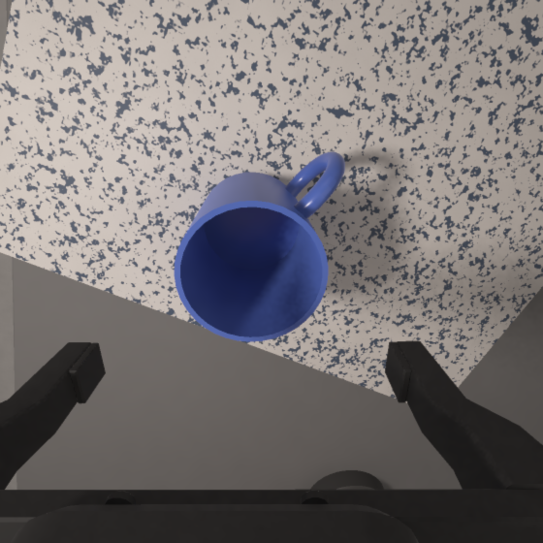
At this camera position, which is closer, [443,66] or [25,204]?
[443,66]

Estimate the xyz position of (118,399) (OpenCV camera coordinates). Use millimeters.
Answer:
(-144, 121, 333)

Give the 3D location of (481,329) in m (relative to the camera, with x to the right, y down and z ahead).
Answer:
(0.191, 0.053, 0.321)

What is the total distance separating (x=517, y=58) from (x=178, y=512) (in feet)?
1.025

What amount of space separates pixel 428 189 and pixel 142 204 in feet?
0.707

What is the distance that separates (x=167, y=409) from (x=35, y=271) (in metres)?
0.170

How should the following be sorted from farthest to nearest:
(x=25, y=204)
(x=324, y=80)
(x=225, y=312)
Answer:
1. (x=25, y=204)
2. (x=324, y=80)
3. (x=225, y=312)

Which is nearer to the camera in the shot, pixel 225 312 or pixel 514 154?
pixel 225 312

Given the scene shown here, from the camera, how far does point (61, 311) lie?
293mm

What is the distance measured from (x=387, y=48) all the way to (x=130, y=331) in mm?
288

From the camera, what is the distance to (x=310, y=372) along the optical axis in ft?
1.089

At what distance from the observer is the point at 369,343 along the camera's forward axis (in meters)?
0.321

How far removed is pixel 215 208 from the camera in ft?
0.541

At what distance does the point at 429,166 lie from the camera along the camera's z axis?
0.858ft

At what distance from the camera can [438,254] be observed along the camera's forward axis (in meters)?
0.290

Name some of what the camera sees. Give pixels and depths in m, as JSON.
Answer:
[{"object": "mug", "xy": [257, 253], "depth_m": 0.277}]

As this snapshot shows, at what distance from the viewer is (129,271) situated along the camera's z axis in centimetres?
28.2

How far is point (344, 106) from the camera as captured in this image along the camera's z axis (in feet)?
0.796
